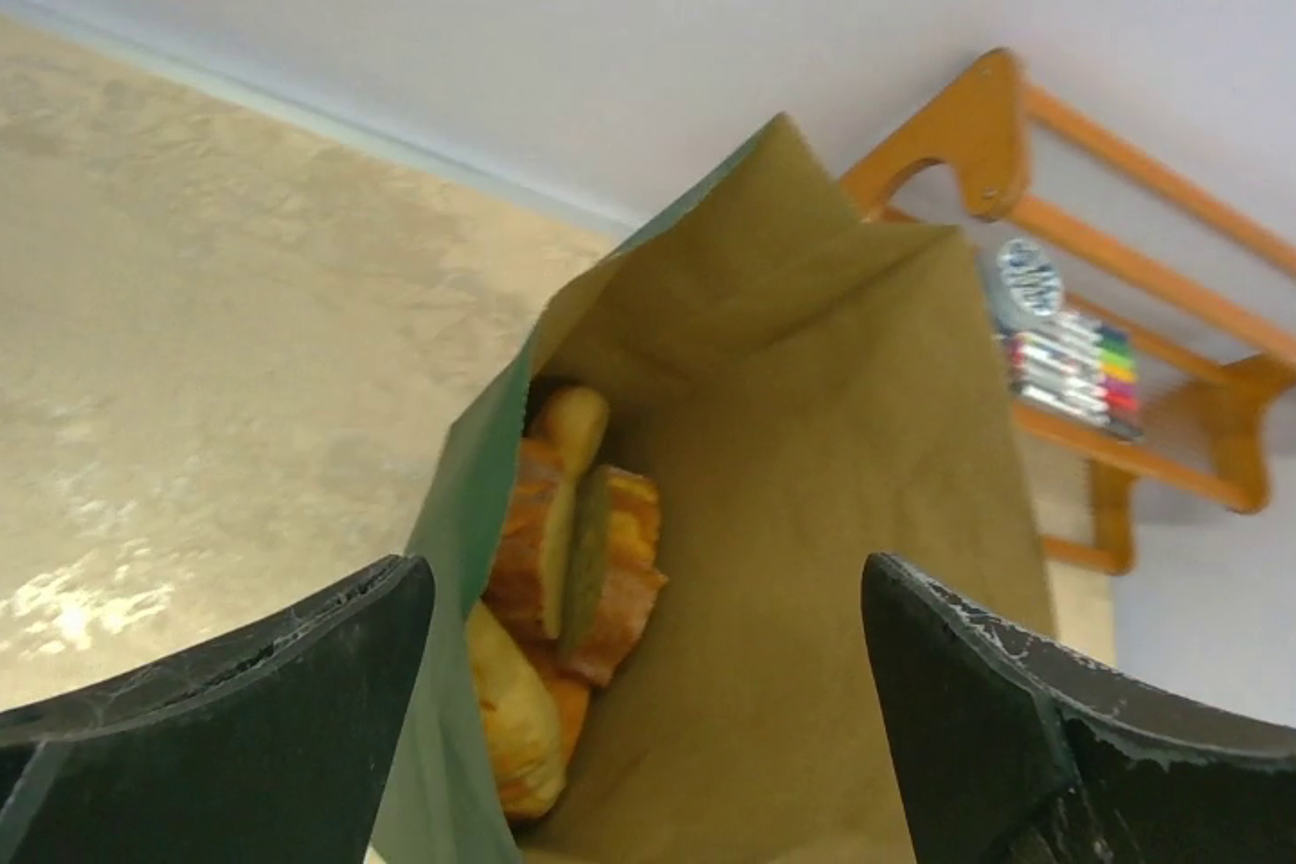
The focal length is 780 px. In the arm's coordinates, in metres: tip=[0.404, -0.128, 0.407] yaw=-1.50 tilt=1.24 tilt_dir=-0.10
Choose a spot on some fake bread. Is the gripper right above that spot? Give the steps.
Fake bread: at (582, 560)
Where the gripper would land: (368, 676)
Offset right in the picture ≈ 0.073 m
Offset up in the picture ≈ 0.050 m
Picture right, in the arm's axes = (cos(yaw), sin(yaw)) = (cos(-1.50), sin(-1.50)) = (0.071, -0.997)
Picture up, in the arm's axes = (-sin(yaw), cos(yaw)) = (0.997, 0.071)
Move = offset right × picture right + offset up × picture up = 0.073 × (0.071, -0.997) + 0.050 × (0.997, 0.071) = (0.055, -0.069) m
Target = tip + move = (0.404, -0.128) + (0.055, -0.069) = (0.459, -0.197) m
Length of the move = √(0.055² + (-0.069)²) = 0.088 m
Lined up (within 0.02 m)? 0.088 ≥ 0.02, so no
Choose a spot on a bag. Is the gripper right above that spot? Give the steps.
Bag: at (810, 468)
Where the gripper would land: (368, 676)
Offset right in the picture ≈ 0.118 m
Offset up in the picture ≈ 0.068 m
Picture right, in the arm's axes = (cos(yaw), sin(yaw)) = (cos(-1.50), sin(-1.50)) = (0.071, -0.997)
Picture up, in the arm's axes = (-sin(yaw), cos(yaw)) = (0.997, 0.071)
Move = offset right × picture right + offset up × picture up = 0.118 × (0.071, -0.997) + 0.068 × (0.997, 0.071) = (0.076, -0.113) m
Target = tip + move = (0.404, -0.128) + (0.076, -0.113) = (0.480, -0.241) m
Length of the move = √(0.076² + (-0.113)²) = 0.136 m
Lined up (within 0.02 m)? 0.136 ≥ 0.02, so no
